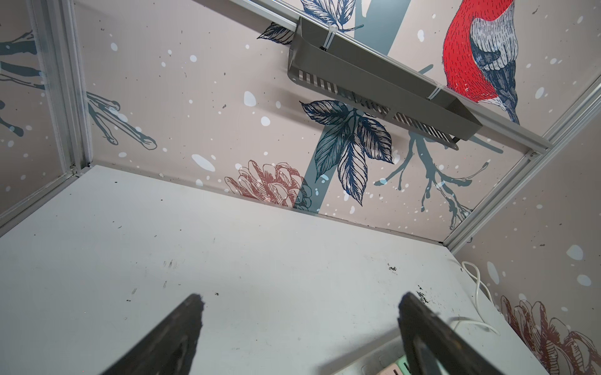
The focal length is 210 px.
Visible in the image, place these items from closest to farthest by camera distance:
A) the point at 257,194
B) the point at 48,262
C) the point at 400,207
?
the point at 48,262 < the point at 257,194 < the point at 400,207

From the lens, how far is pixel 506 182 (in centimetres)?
69.7

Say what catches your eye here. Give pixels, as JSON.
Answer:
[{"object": "long white power strip", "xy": [386, 361]}]

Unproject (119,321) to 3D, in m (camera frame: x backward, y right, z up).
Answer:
(-0.292, -0.248, -0.180)

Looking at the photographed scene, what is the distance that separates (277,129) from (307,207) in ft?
0.850

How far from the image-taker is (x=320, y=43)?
16.33 inches

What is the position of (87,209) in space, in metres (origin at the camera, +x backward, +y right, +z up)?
(-0.398, -0.399, -0.048)

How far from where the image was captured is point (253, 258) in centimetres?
44.9

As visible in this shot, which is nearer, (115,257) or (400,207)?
(115,257)

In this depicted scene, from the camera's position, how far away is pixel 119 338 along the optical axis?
277 millimetres

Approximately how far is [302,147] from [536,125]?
0.690 meters

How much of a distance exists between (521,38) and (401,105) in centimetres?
41.2

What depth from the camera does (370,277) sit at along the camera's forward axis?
52.9cm

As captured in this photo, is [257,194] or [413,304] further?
[257,194]

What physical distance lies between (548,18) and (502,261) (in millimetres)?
625

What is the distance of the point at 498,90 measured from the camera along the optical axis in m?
0.557

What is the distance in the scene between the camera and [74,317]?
10.93 inches

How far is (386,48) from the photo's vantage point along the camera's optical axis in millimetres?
486
